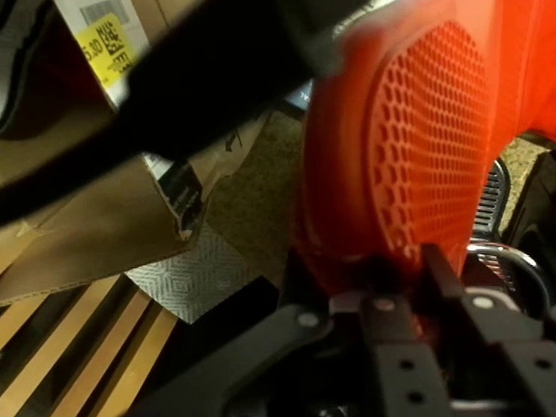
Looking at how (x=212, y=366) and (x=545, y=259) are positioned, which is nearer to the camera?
(x=212, y=366)

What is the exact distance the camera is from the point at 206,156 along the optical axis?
326 mm

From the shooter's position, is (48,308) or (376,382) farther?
(48,308)

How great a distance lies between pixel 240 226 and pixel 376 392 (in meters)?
0.507

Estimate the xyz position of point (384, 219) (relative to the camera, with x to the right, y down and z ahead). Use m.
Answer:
(0.028, 0.003, 0.141)

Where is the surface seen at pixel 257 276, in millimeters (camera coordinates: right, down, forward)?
(-31, 107, 857)

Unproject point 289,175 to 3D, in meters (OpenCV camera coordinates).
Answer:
(0.012, -0.033, 0.553)

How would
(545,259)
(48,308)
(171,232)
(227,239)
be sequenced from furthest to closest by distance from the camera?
(48,308), (227,239), (545,259), (171,232)

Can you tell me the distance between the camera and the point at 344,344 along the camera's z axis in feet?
0.392

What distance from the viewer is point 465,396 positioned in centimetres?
12.6

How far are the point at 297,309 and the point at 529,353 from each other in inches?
1.87

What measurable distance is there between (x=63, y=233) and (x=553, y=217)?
1.269 feet

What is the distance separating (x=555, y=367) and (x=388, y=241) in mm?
55

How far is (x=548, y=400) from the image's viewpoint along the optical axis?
0.085 meters

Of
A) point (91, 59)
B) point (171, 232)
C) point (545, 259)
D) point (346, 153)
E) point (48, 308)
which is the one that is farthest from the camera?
point (48, 308)

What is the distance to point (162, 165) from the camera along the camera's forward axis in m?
0.280

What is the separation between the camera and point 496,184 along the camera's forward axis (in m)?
0.476

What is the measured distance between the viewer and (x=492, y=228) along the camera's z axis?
50.2 centimetres

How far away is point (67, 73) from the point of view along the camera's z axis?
404 mm

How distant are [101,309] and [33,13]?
0.580 m

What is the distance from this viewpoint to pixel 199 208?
0.311 m

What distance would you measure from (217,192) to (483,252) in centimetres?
29.1
